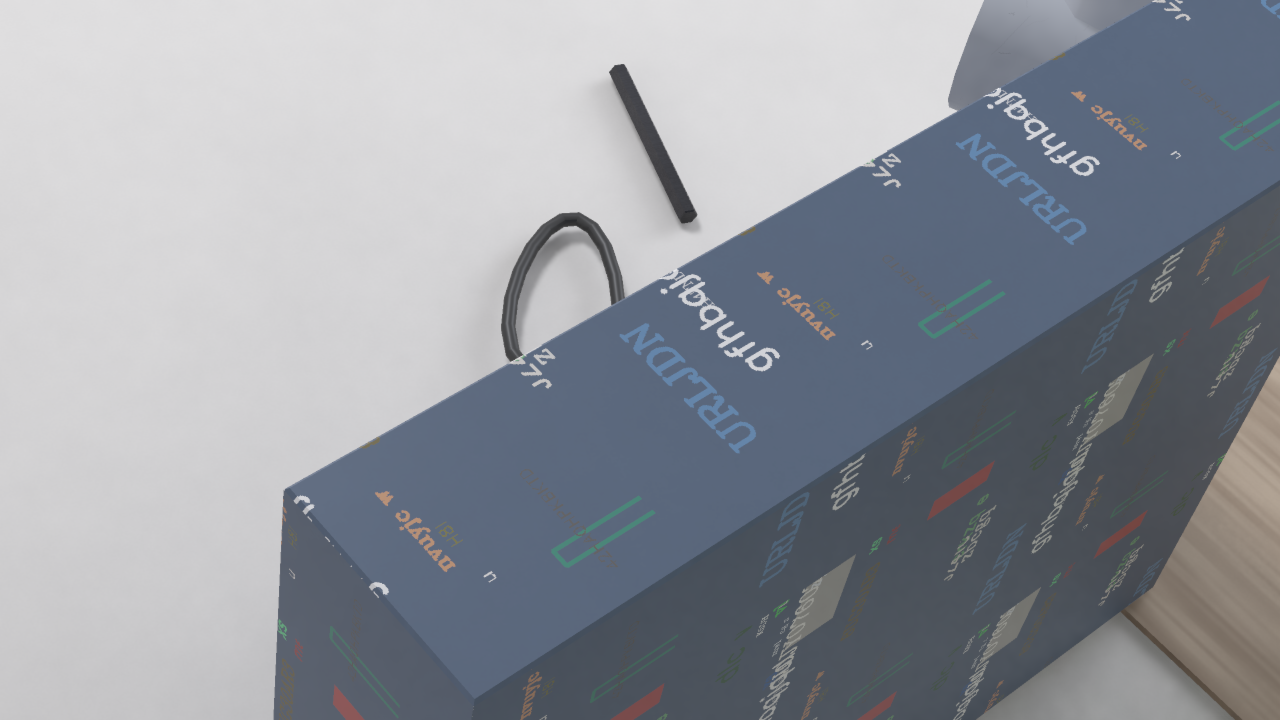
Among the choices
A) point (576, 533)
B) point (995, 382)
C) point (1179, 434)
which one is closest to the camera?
point (576, 533)

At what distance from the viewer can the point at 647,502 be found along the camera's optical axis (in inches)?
17.96

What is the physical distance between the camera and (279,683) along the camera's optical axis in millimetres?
498

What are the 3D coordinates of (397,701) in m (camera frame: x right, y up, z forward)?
(-0.046, -0.064, 0.451)

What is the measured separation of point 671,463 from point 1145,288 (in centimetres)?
12.4

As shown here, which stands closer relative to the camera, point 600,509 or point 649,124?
point 600,509

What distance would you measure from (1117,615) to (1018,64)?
0.177m

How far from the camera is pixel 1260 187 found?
1.754 ft

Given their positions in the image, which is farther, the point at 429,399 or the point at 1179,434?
the point at 429,399

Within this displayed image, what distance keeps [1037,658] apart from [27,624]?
0.933 ft

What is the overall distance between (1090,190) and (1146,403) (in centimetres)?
7.8

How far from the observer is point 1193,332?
57.0 cm

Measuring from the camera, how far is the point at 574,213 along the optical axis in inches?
30.81

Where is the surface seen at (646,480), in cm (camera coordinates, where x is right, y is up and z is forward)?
(0.1, -2.3, 45.9)

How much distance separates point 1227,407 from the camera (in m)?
0.639

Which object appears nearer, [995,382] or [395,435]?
[395,435]

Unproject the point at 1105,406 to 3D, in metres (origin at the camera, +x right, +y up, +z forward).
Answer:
(0.109, -0.011, 0.562)

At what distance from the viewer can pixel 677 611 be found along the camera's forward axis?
461 mm

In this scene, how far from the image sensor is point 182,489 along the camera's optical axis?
2.302 feet

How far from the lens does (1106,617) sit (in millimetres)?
710

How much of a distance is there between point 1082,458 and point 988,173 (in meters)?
0.089

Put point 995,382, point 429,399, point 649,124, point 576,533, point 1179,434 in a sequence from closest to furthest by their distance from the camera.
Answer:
point 576,533 < point 995,382 < point 1179,434 < point 429,399 < point 649,124

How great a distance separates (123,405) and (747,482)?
0.309m
